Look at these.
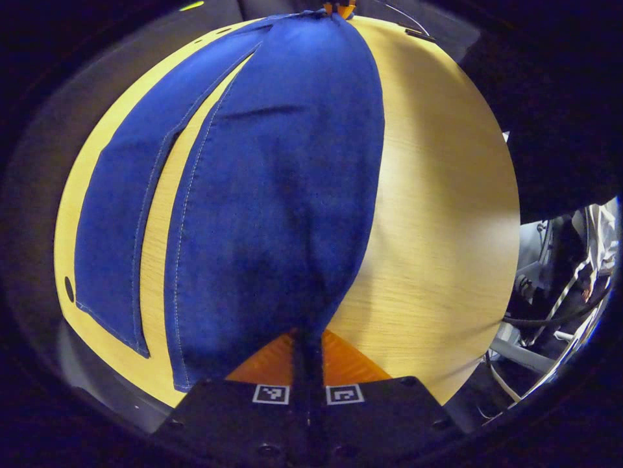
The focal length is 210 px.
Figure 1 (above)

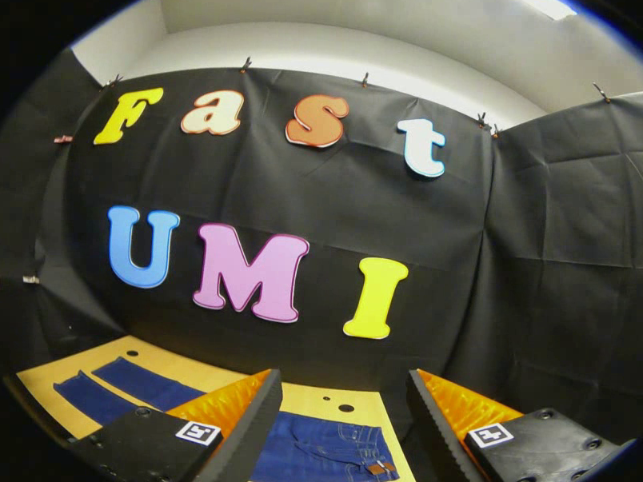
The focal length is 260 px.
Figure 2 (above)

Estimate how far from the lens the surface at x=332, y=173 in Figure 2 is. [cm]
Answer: 91.1
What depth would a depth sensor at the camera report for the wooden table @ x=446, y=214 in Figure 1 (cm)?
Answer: 15.1
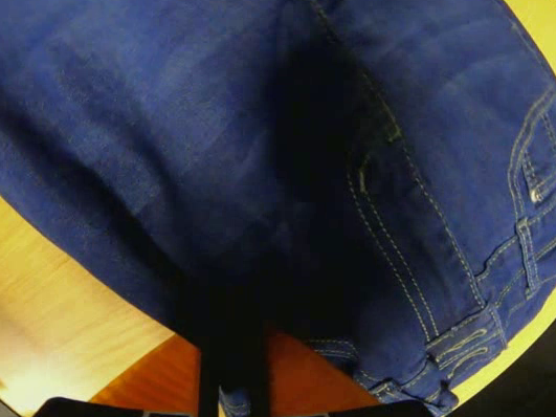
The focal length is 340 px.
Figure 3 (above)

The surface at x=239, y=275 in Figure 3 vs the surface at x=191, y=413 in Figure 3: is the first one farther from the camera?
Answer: yes
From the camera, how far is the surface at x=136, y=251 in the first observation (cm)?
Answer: 16.2
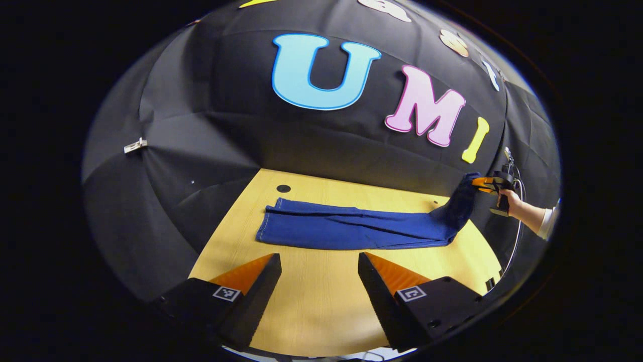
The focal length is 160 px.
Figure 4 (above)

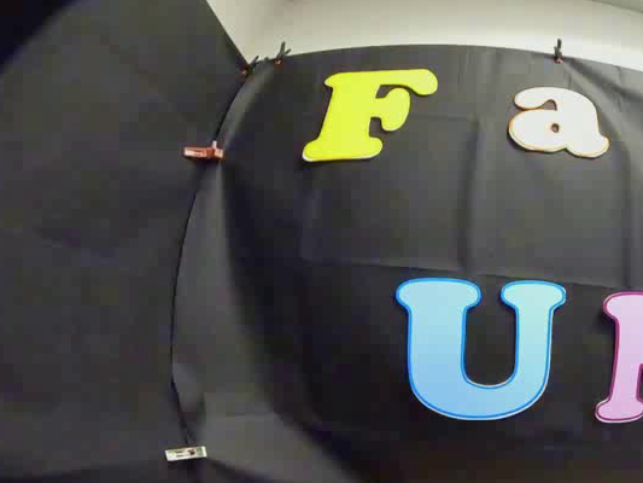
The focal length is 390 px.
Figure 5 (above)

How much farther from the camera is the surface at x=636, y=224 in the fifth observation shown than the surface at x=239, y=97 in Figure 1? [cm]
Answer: 40.9
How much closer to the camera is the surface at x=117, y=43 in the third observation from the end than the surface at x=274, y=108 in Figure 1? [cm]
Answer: 5.1
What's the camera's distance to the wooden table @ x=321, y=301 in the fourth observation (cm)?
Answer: 23.3
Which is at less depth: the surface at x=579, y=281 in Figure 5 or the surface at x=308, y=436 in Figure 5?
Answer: surface at x=579, y=281 in Figure 5
